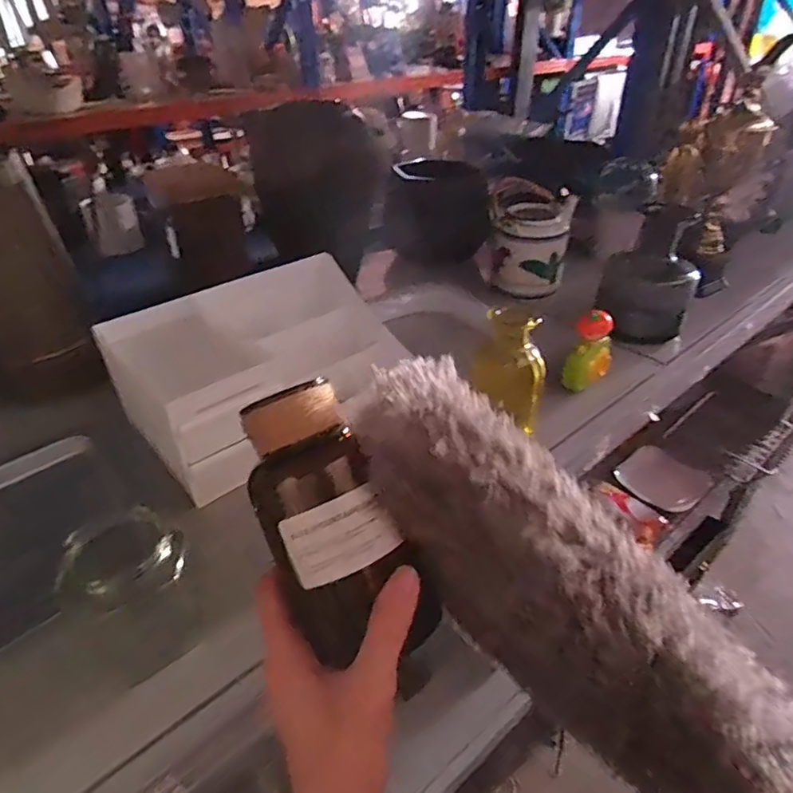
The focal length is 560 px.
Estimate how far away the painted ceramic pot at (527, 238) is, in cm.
87.0
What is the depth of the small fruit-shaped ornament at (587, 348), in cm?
66.4
